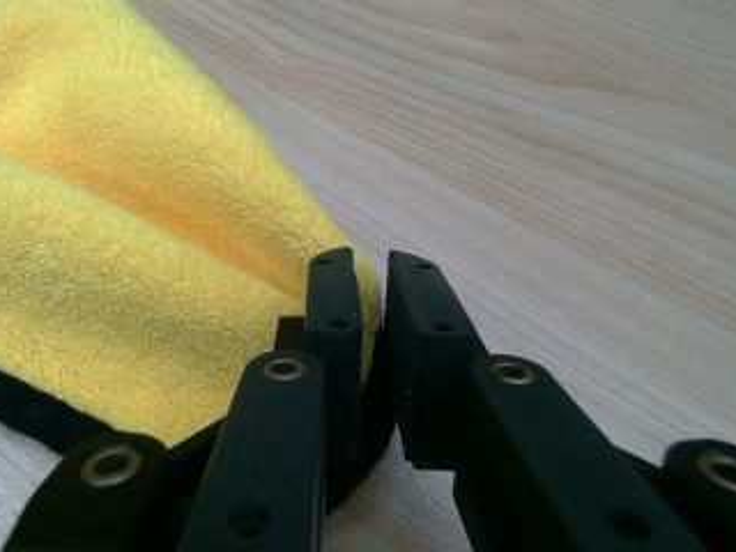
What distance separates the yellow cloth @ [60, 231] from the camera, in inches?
Somewhere near 3.6 inches.
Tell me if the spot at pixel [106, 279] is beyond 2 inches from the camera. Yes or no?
yes
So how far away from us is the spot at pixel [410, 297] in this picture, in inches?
It's roughly 3.4 inches from the lens.
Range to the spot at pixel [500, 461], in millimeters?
60 millimeters, roughly.
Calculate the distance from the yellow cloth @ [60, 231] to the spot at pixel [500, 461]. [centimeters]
About 8.6 centimeters, straight-line.
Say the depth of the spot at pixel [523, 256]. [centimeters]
Somewhere near 14.1 centimeters.
